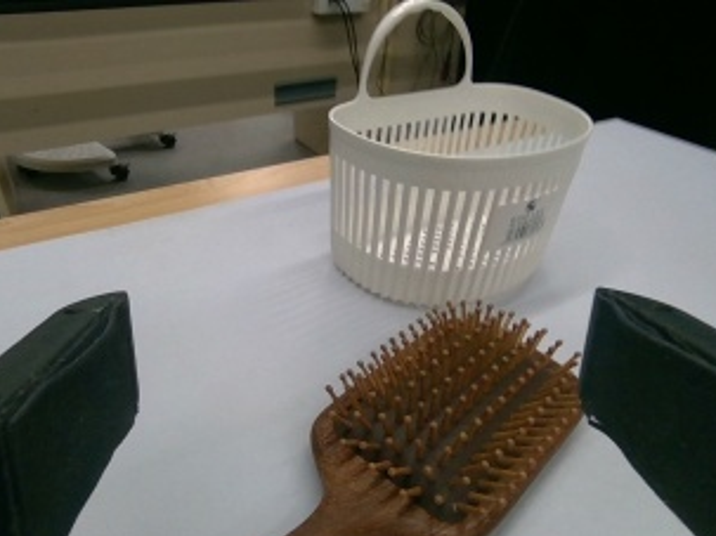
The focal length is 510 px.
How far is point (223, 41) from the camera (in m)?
1.364
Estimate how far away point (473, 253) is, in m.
0.293
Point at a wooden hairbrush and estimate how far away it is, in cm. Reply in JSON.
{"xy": [445, 426], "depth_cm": 21.2}
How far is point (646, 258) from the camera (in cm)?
37.0
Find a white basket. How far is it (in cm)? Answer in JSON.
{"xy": [414, 182], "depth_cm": 26.8}
